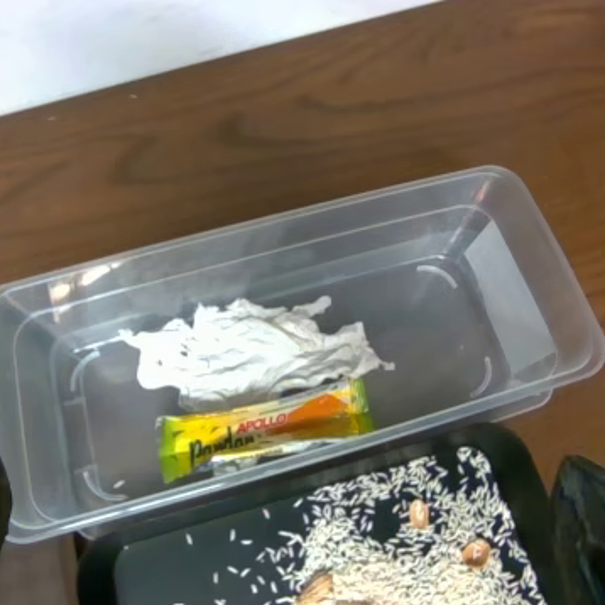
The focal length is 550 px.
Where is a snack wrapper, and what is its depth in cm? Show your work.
Position in the image: (207, 440)
Edges: (158, 451), (365, 401)
Size in pixels = sqrt((365 - 158)^2 + (451 - 401)^2) = 213 px
True size: about 13.3 cm
Depth = focal length * true size / size in pixels = 550 * 13.3 / 213 = 34.3 cm
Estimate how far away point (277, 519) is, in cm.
34.4
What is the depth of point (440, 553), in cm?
33.4
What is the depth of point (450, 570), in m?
0.330
